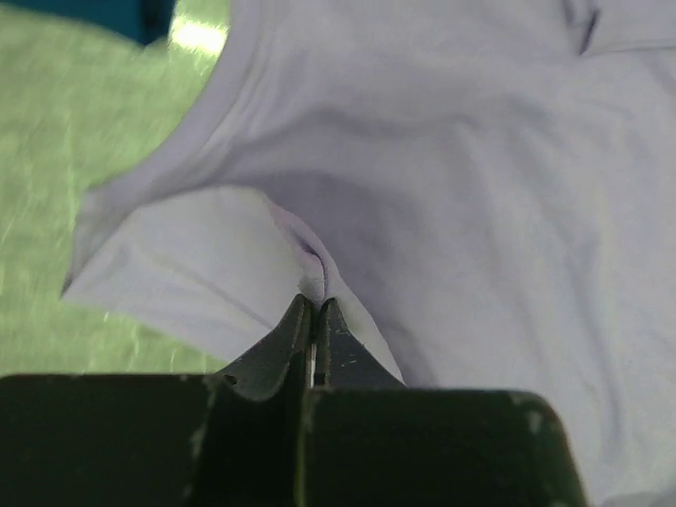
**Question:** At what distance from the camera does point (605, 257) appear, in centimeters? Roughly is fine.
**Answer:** 32cm.

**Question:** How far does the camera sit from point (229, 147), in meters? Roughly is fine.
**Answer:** 0.25m.

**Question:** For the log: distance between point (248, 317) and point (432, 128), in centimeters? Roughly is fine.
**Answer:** 17cm.

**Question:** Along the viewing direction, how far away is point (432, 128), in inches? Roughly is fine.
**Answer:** 10in.

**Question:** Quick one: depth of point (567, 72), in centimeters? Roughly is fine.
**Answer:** 26cm.

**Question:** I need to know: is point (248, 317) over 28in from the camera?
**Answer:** No.

